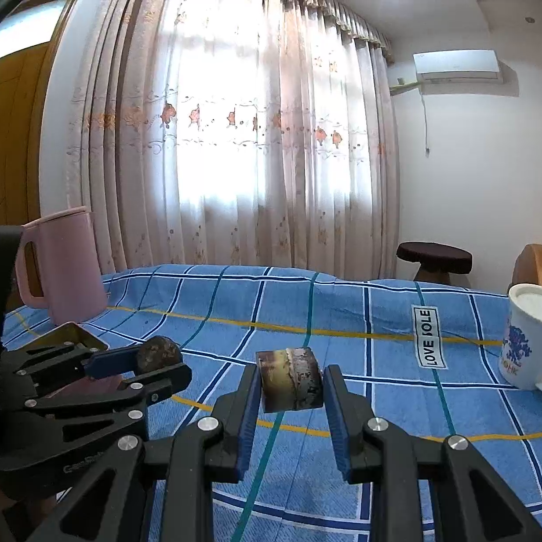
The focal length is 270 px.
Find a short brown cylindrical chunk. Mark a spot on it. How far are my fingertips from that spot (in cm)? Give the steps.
Where the fingertips would meet: at (291, 377), depth ≈ 12.9 cm
Short brown cylindrical chunk: at (291, 383), depth ≈ 11.9 cm
Forward = object depth − fingertip depth = 11.9 − 12.9 = -1.0 cm
Right of the fingertips ≈ 0.0 cm
Down from the fingertips ≈ 0.0 cm
Straight-line distance = √(forward² + right² + down²) = √((-1.0)² + 0.0² + 0.0²) = 1.0 cm
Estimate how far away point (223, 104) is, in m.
1.040
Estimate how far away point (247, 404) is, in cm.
9.0
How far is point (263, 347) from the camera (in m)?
0.325
